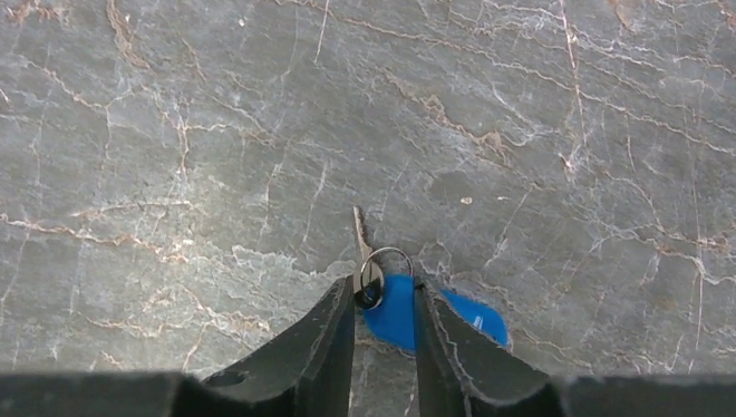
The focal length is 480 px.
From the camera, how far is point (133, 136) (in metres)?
0.158

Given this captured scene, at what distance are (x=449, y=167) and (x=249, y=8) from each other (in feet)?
0.278

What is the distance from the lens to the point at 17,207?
0.154m

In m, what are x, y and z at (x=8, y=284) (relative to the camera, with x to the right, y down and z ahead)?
(-0.111, 0.024, 0.151)

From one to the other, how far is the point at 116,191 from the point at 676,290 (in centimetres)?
18.9

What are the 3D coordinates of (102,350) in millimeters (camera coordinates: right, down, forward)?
(-83, 44, 150)

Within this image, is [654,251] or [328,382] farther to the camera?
[654,251]

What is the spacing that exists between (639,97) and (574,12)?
37 mm

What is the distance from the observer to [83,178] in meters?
0.156

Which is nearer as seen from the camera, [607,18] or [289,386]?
[289,386]

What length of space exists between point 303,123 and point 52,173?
0.080 m

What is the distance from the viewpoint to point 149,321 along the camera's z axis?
0.499 ft

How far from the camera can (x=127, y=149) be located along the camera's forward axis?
15.7 cm

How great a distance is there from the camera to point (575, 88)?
0.545 feet

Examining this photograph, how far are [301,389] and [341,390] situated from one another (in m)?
0.035

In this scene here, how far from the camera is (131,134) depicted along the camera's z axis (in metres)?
0.158

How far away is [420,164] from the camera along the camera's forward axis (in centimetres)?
16.1

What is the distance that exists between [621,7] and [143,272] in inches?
7.31

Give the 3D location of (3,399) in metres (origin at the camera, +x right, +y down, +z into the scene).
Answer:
(-0.025, 0.013, 0.033)

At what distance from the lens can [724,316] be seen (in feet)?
0.526

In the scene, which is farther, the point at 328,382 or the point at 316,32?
the point at 316,32
